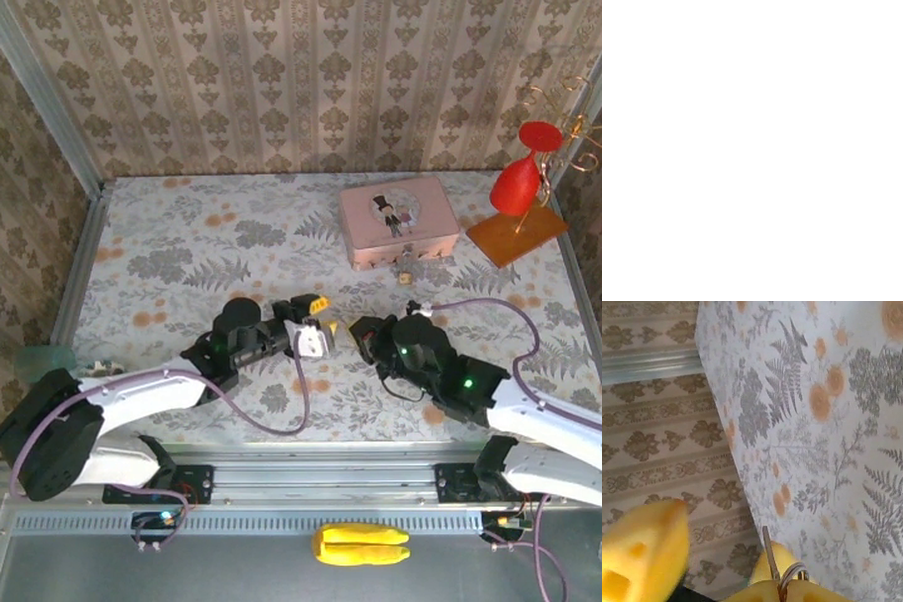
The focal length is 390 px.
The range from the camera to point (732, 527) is seventy-eight centimetres.
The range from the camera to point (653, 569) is twelve centimetres.
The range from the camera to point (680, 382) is ninety centimetres.
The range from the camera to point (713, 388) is seventy-nine centimetres.
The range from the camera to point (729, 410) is seventy-two centimetres.
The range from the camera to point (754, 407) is fifty-nine centimetres.
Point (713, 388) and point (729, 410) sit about ten centimetres from each other.
